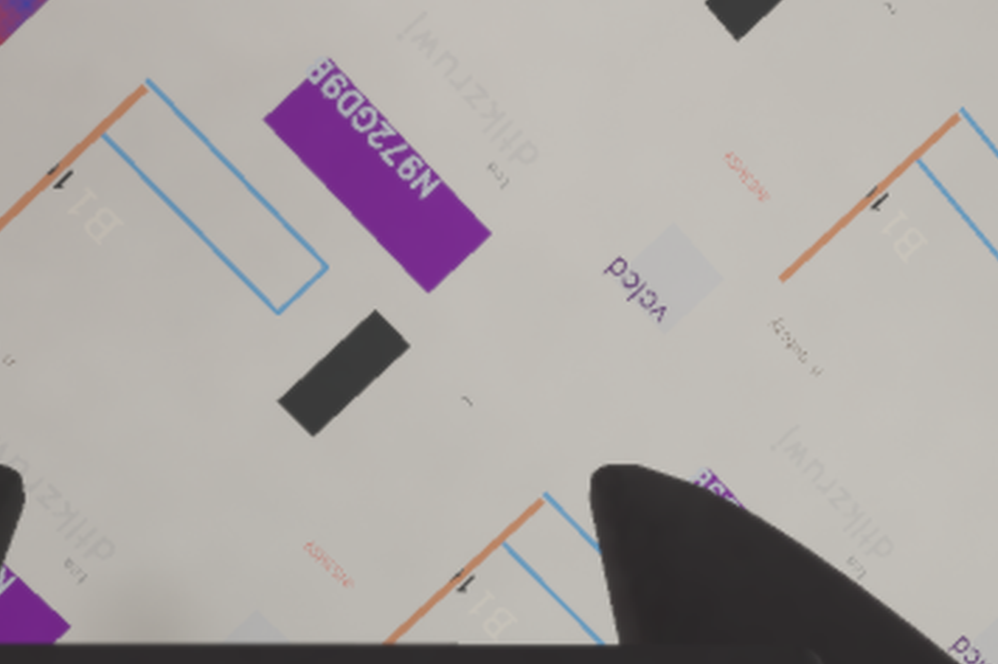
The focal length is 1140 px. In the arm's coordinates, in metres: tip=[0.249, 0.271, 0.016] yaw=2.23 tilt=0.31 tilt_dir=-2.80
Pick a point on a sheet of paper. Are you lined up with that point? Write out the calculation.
Sheet of paper: pixel (558, 220)
Where the gripper would land: (299, 403)
Gap right in the picture ≈ 0.038 m
Gap up in the picture ≈ 0.026 m
Picture right, in the arm's axes = (cos(yaw), sin(yaw)) = (cos(2.23), sin(2.23)) = (-0.612, 0.790)
Picture up, in the arm's axes = (-sin(yaw), cos(yaw)) = (-0.790, -0.612)
Move = gap right × picture right + gap up × picture up = 0.038 × (-0.612, 0.790) + 0.026 × (-0.790, -0.612) = (-0.044, 0.014) m
Goal = tip + move = (0.249, 0.271) + (-0.044, 0.014) = (0.205, 0.285) m
Length of the move = √((-0.044)² + 0.014²) = 0.046 m
Lined up (within 0.02 m)? 0.046 ≥ 0.02, so no
